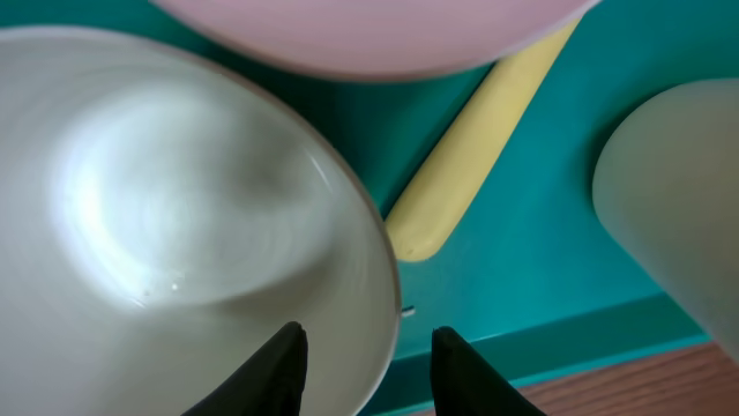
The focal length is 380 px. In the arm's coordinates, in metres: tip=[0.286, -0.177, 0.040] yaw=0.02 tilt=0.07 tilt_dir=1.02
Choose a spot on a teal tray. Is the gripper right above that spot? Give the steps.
Teal tray: pixel (529, 282)
Going straight down, the gripper lands at: (364, 291)
Offset right in the picture ≈ 0.065 m
Offset up in the picture ≈ -0.014 m, after correcting for the viewing angle (in raw pixels, the point is above the landing spot)
Picture right, in the arm's axes = (cos(yaw), sin(yaw)) = (cos(0.02), sin(0.02)) = (1.000, 0.020)
Picture up, in the arm's axes = (-sin(yaw), cos(yaw)) = (-0.020, 1.000)
Move = offset right * picture right + offset up * picture up = 0.065 * (1.000, 0.020) + (-0.014) * (-0.020, 1.000) = (0.065, -0.013) m
Goal = tip + move = (0.286, -0.177) + (0.065, -0.013) = (0.351, -0.190) m
Length of the move = sqrt(0.065^2 + (-0.013)^2) = 0.066 m
Lined up (within 0.02 m)? 0.066 >= 0.02, so no
